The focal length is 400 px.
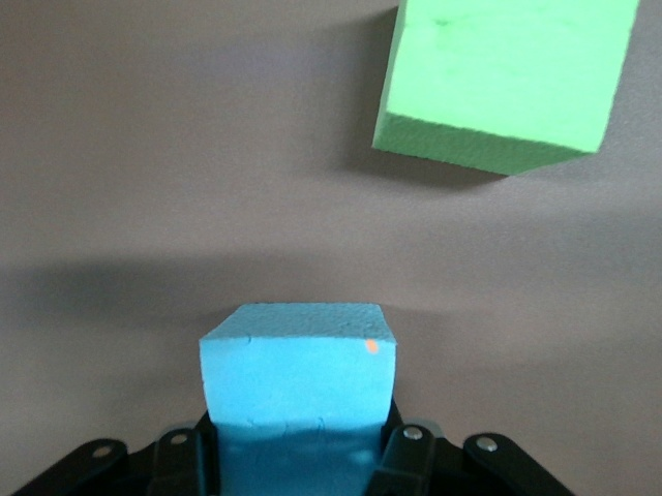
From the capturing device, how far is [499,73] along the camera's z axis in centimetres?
10.8

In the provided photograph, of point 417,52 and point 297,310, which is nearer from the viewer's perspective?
point 417,52

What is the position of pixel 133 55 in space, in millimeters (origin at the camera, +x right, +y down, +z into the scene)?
(-85, -83, 169)

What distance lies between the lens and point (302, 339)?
115 mm

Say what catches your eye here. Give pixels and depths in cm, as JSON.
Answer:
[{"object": "light blue block", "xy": [298, 389], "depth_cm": 11.6}]

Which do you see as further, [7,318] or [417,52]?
[7,318]

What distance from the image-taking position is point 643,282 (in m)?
0.17

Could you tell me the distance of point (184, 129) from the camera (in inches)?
6.71

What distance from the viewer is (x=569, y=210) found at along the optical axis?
16.6cm

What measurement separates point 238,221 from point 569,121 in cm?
12.6

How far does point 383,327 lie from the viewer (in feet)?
0.43

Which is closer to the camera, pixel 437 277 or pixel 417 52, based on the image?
pixel 417 52

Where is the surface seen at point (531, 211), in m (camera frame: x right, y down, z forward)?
(0.083, -0.016, 0.167)

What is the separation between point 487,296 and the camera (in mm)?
172

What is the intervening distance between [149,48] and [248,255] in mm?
97

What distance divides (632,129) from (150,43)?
0.666 ft

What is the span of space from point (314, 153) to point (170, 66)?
72mm

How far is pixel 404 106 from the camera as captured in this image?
0.363ft
